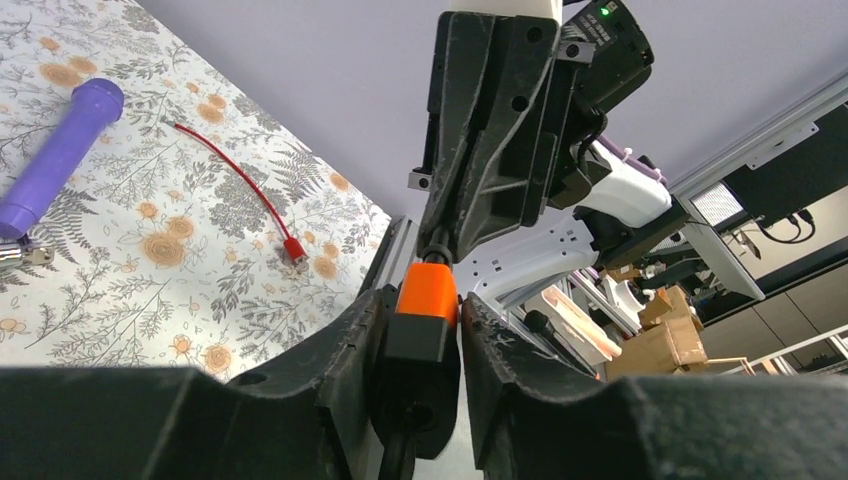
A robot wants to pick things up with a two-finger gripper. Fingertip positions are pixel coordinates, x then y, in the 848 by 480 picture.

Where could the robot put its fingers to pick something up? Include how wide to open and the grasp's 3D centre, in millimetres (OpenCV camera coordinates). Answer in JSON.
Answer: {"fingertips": [[268, 248], [317, 263]], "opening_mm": 76, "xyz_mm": [-187, 17, 610]}

